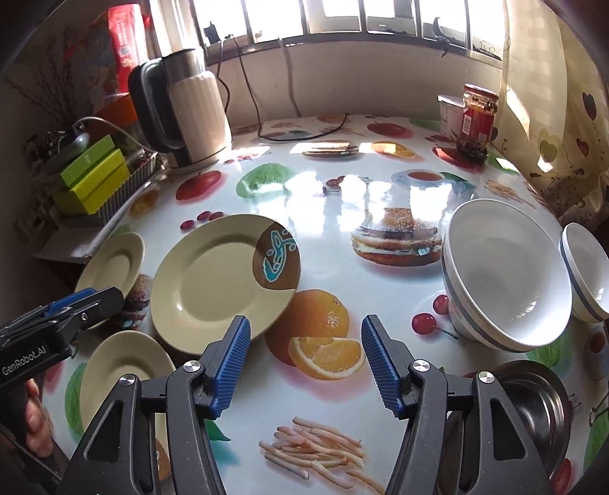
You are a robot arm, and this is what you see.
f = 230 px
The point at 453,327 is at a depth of 150 millimeters.
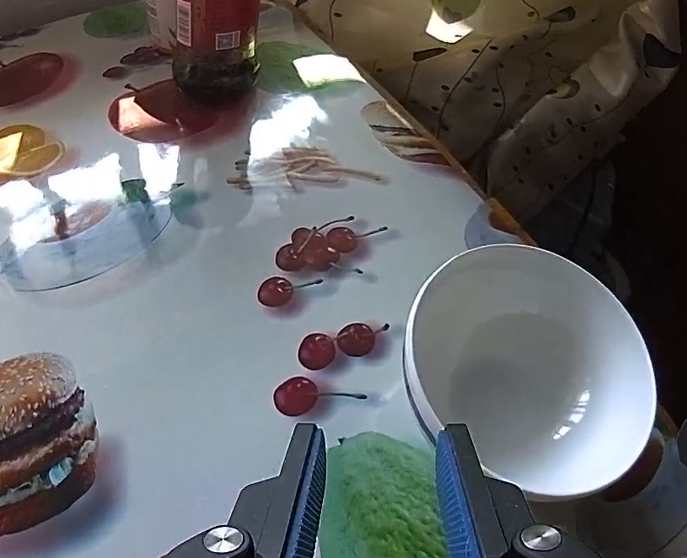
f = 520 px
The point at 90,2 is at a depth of 442 millimeters.
